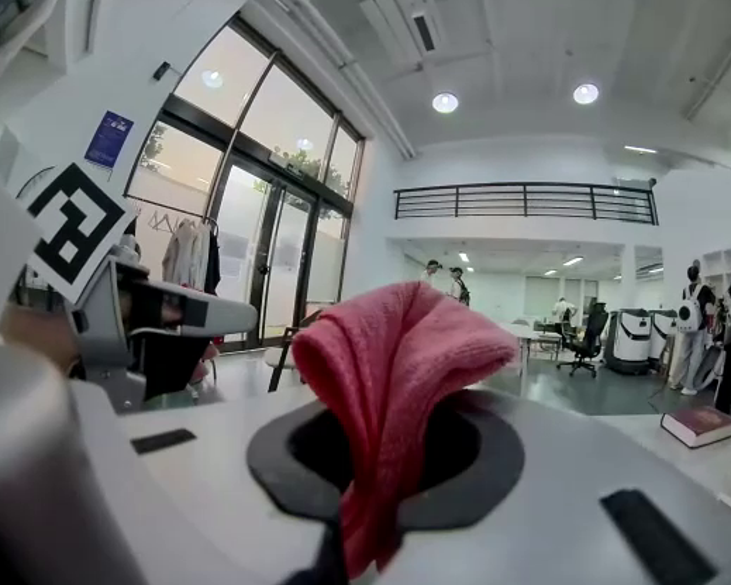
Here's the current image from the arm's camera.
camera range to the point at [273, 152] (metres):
2.557
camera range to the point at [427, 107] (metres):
3.629
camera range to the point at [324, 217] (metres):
3.704
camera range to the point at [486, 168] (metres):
3.713
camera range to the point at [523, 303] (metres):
4.463
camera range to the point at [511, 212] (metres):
3.433
